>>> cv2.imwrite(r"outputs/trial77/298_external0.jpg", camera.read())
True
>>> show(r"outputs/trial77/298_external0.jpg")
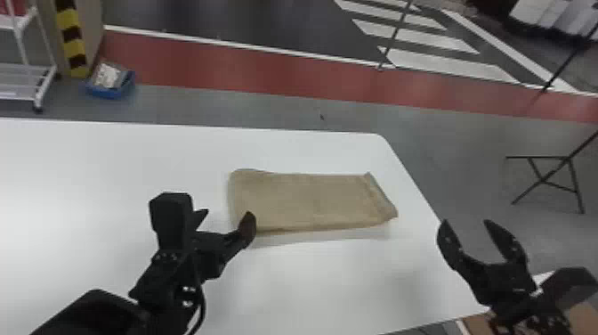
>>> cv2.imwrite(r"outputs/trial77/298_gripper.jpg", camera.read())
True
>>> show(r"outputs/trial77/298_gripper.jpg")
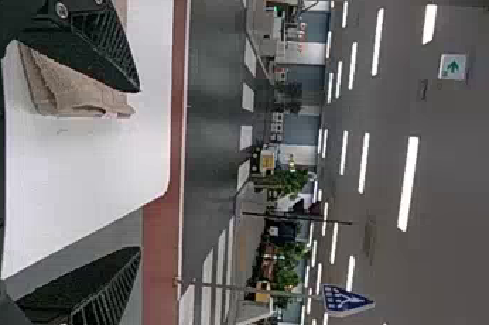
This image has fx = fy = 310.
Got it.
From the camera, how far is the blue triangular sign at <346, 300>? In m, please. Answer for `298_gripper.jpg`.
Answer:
It's 2.97 m away.
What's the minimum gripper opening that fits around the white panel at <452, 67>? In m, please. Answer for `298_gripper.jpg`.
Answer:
I'd put it at 0.23 m.
